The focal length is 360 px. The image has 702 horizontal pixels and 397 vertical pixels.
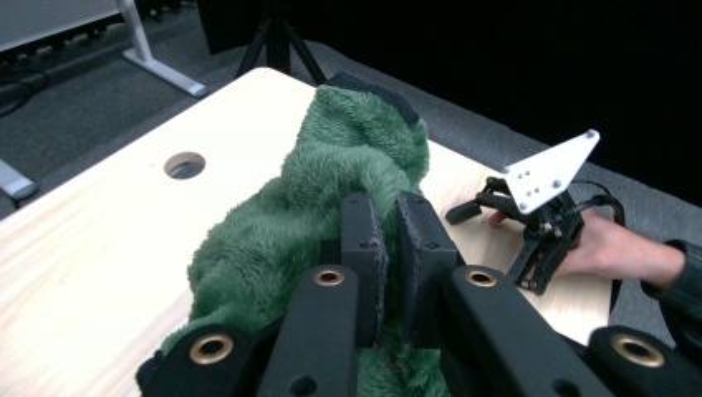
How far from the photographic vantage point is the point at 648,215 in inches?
53.24

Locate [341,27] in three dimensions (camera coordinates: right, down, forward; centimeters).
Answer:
(-4.2, -77.4, 161.5)

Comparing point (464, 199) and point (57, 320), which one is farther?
point (464, 199)

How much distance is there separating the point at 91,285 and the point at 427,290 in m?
0.383

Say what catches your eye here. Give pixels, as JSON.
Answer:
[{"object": "green fabric", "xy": [300, 205]}]

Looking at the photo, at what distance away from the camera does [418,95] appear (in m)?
1.605

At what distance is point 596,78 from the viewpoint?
1.138 metres

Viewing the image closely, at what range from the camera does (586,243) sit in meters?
0.361

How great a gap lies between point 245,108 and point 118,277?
0.973 feet

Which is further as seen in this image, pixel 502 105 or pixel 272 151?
pixel 502 105

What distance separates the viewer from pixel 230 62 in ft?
6.044

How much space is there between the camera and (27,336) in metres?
0.312

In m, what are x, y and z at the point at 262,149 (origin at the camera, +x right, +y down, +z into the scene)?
(-0.122, -0.067, 0.493)

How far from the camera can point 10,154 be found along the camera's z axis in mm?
1279

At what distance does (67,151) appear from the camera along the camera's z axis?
131.8 cm

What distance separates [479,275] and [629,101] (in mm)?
1391

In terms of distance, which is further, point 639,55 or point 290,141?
point 639,55

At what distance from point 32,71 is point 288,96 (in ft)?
5.578
